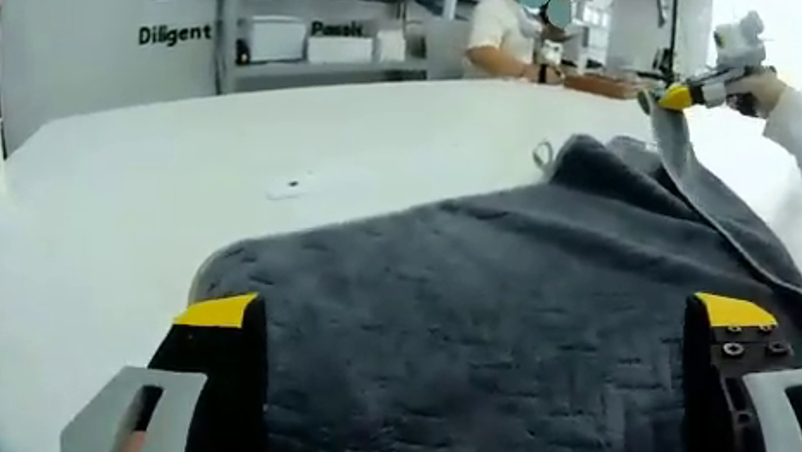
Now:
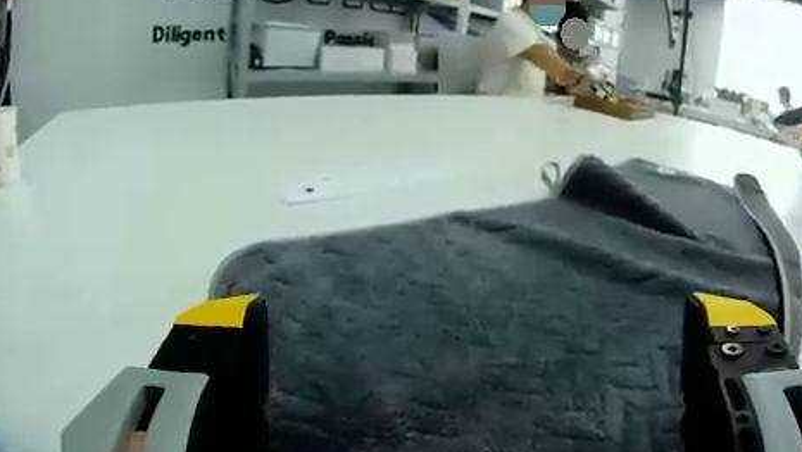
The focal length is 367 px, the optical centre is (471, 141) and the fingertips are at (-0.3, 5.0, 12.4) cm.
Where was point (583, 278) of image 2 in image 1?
[581, 266]
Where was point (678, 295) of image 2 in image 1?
[681, 283]
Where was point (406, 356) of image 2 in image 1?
[392, 358]
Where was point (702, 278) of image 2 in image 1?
[706, 263]
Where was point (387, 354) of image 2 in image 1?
[372, 357]
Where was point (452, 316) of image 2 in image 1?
[442, 313]
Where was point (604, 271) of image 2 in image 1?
[602, 258]
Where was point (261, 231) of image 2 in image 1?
[245, 228]
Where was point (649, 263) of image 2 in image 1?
[650, 247]
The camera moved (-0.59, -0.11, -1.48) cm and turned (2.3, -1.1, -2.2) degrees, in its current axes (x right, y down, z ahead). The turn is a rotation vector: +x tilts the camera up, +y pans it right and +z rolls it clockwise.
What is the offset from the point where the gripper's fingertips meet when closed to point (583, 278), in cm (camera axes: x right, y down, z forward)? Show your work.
Match in image 1: (581, 266)
Lens distortion: too large to triangulate
Estimated depth ≈ 24.3 cm
Right of the camera ≈ 8.1 cm
Down from the camera ≈ 9.9 cm
Offset = (right, down, depth) − fingertips = (8.1, 9.9, 24.3) − (-0.3, 5.0, 12.4) = (8.4, 4.9, 11.9) cm
Between the fingers? no
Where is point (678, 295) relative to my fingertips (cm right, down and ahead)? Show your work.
Match in image 1: (681, 283)
Lens distortion: too large to triangulate
Estimated depth ≈ 21.6 cm
Right of the camera ≈ 14.9 cm
Down from the camera ≈ 11.1 cm
Offset = (right, down, depth) − fingertips = (14.9, 11.1, 21.6) − (-0.3, 5.0, 12.4) = (15.2, 6.1, 9.2) cm
Between the fingers? no
